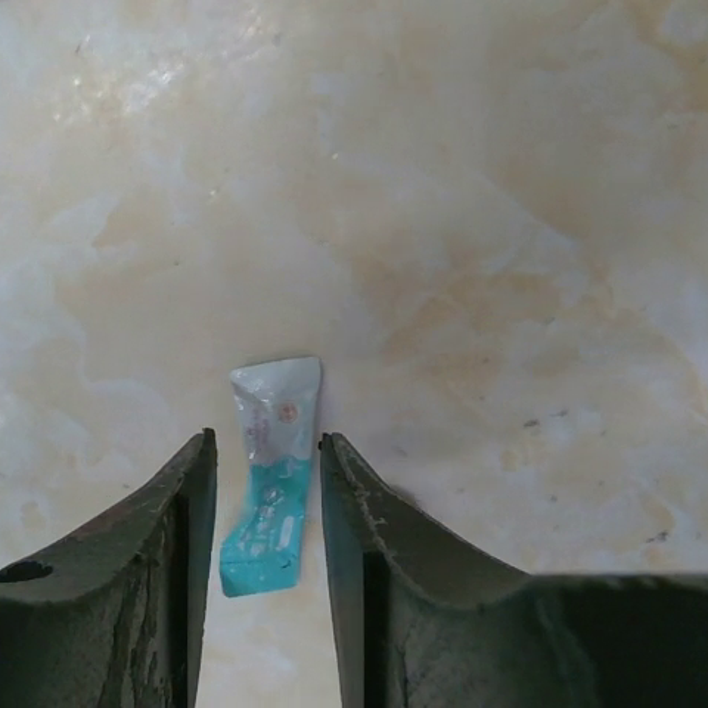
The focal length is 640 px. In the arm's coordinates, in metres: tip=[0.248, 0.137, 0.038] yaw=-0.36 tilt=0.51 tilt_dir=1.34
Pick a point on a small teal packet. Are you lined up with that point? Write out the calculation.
Small teal packet: at (278, 384)
Spot straight below the gripper: (275, 407)
Gap right in the image ≈ 0.001 m
Gap up in the image ≈ 0.007 m
Image right, in the arm's axes = (cos(yaw), sin(yaw)) = (cos(-0.36), sin(-0.36)) = (0.936, -0.352)
Image up, in the arm's axes = (-sin(yaw), cos(yaw)) = (0.352, 0.936)
Move = gap right * image right + gap up * image up = 0.001 * (0.936, -0.352) + 0.007 * (0.352, 0.936) = (0.003, 0.006) m
Target = tip + move = (0.248, 0.137) + (0.003, 0.006) = (0.251, 0.143) m
Length of the move = sqrt(0.003^2 + 0.006^2) = 0.007 m
Lined up (within 0.02 m)? 0.007 < 0.02, so yes
